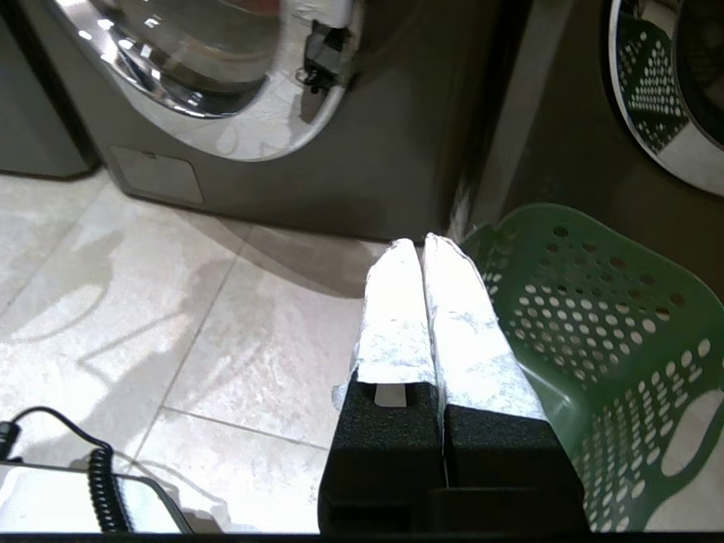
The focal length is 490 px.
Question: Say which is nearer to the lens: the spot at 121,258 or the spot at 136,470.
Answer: the spot at 136,470

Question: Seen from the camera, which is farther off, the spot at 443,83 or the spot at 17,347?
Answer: the spot at 17,347

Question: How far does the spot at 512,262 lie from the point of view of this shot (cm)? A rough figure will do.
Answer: 67 centimeters

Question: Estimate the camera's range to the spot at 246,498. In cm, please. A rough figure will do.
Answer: 69 centimeters

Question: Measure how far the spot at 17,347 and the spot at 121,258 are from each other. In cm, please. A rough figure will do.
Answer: 22 centimeters

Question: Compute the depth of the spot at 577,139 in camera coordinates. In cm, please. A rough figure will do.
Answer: 64 centimeters

